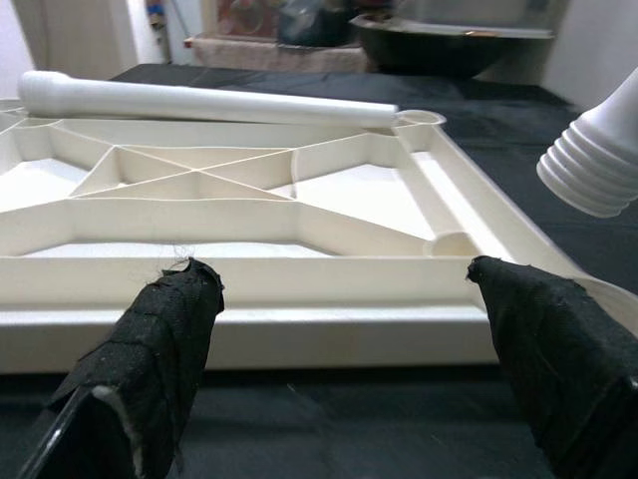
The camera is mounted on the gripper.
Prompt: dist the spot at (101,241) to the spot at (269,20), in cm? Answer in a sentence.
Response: It comes to 82.9 cm.

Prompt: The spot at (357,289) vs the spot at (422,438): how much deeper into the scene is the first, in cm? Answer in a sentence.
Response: The spot at (357,289) is farther by 2.4 cm.

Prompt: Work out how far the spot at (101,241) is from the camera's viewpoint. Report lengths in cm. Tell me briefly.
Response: Approximately 21.5 cm.

